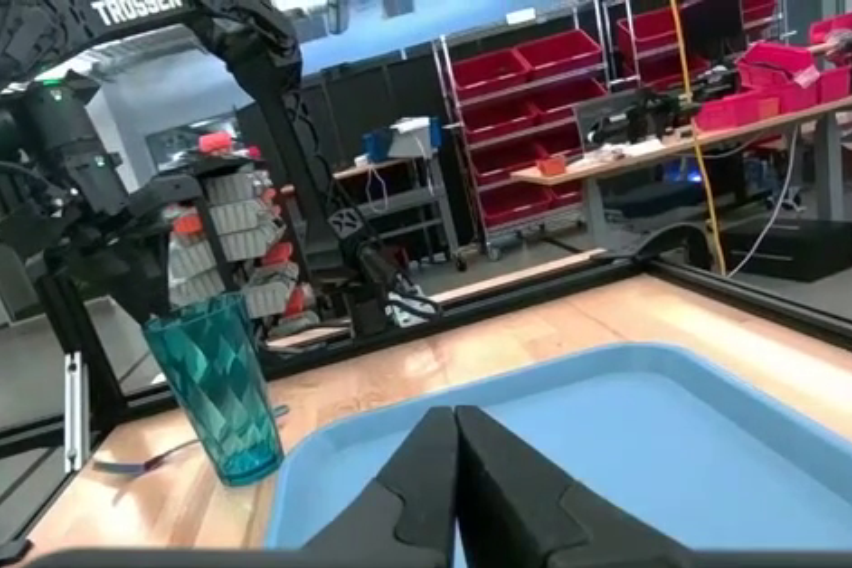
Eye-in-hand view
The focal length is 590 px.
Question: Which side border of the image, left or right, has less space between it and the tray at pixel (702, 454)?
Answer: Right

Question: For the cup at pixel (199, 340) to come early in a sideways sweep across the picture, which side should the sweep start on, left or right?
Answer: Left

